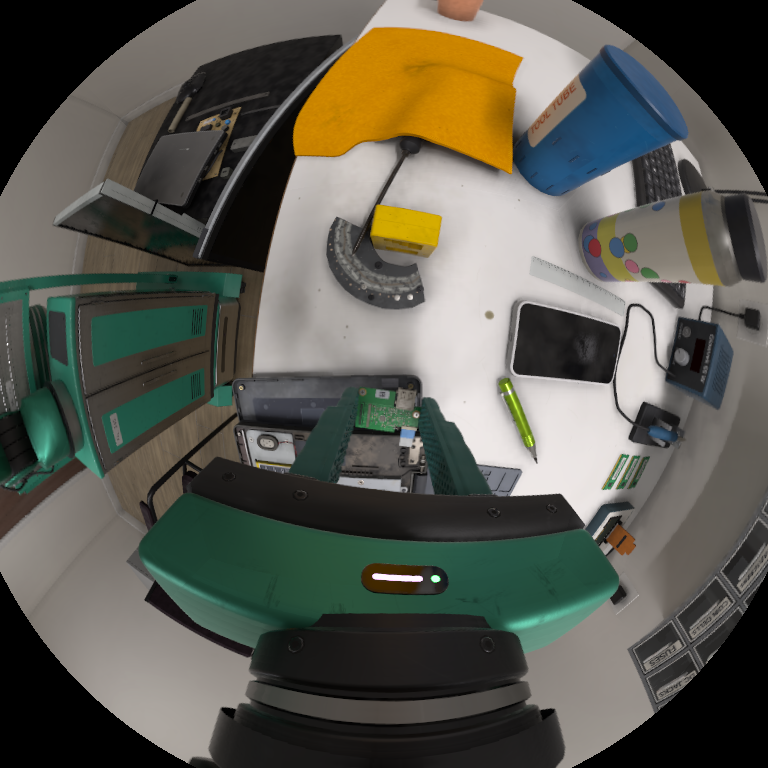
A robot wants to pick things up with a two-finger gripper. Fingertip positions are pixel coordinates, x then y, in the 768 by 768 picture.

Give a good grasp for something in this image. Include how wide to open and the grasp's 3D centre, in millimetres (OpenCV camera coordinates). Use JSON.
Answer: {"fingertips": [[562, 386], [575, 305]], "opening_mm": 90, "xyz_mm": [200, -41, 225]}

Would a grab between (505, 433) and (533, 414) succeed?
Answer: Yes

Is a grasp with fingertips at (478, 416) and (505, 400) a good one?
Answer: No

